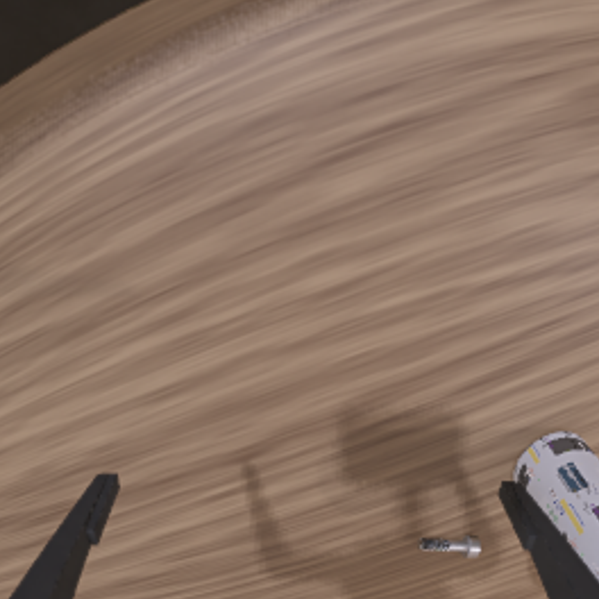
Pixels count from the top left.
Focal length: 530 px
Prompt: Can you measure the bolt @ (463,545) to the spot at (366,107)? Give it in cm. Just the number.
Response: 26.5

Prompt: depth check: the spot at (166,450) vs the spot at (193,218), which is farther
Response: spot at (166,450)

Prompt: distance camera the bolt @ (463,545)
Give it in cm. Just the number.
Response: 30.4

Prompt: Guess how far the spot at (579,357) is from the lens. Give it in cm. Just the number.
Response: 27.3

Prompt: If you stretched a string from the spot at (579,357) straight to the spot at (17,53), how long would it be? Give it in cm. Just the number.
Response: 76.8

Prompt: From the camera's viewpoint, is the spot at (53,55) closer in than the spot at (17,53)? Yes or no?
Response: Yes.

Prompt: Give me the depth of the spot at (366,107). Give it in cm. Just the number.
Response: 23.2

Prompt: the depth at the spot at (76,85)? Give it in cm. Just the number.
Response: 22.3

